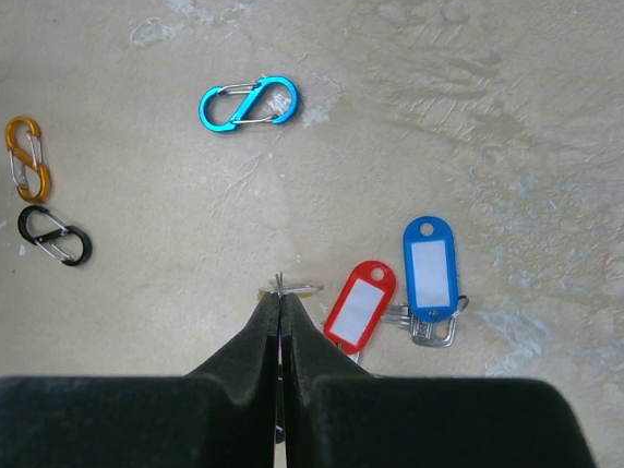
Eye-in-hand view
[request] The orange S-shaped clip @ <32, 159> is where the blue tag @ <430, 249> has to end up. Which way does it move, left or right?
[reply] left
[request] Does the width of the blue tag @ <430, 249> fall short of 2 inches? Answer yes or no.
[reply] yes
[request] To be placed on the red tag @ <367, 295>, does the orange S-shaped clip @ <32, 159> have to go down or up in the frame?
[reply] down
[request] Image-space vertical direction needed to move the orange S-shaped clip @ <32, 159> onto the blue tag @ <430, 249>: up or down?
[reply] down
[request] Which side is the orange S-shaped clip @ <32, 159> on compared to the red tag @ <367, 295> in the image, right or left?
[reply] left
